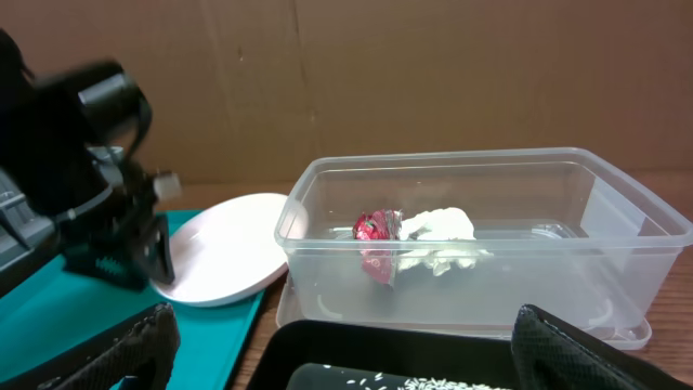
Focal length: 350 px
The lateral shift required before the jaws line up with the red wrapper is 4 cm to the right.
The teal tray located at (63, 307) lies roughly 44 cm from the fingertips.
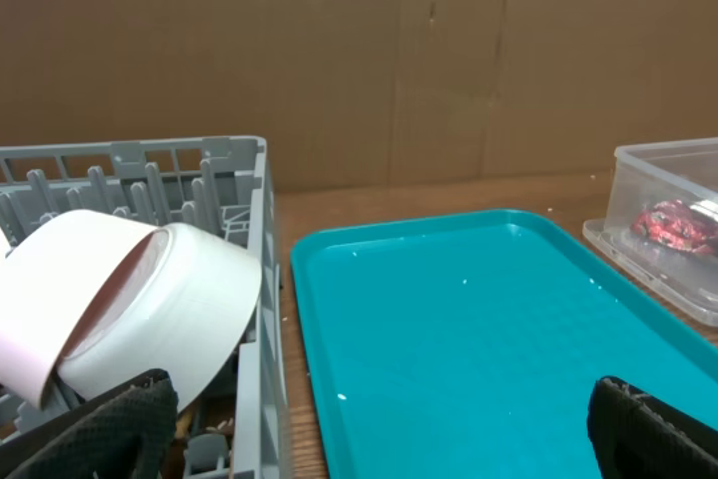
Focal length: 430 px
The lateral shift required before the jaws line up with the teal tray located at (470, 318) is 7 cm to the right.
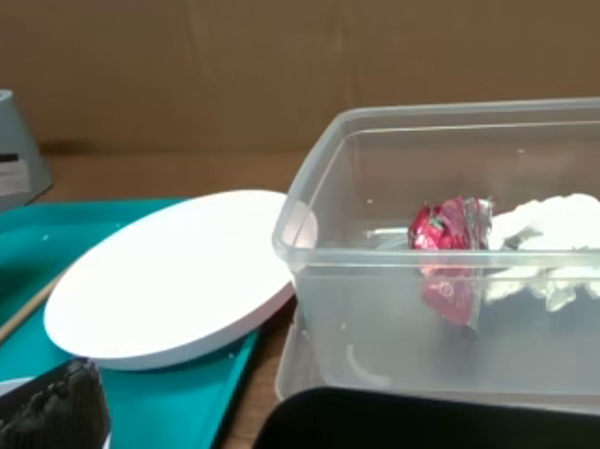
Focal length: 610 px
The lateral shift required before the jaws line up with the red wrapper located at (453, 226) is 4 cm to the right.
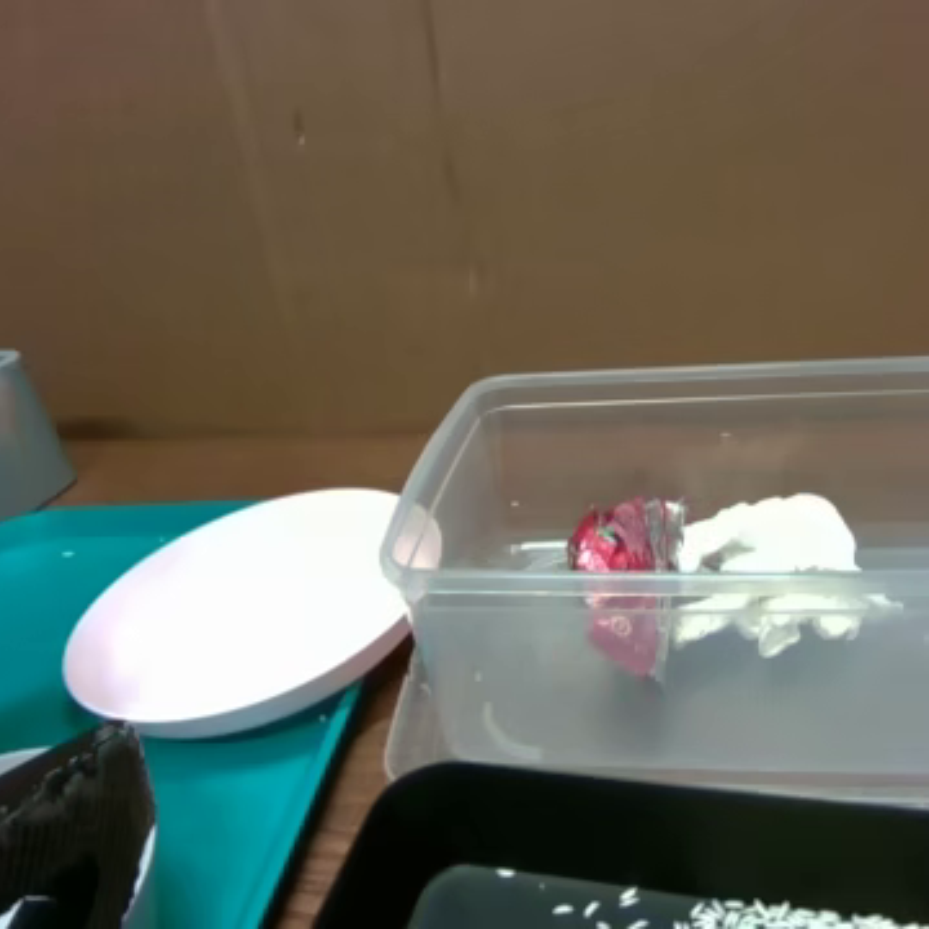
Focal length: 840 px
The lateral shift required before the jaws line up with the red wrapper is 4 cm to the right.
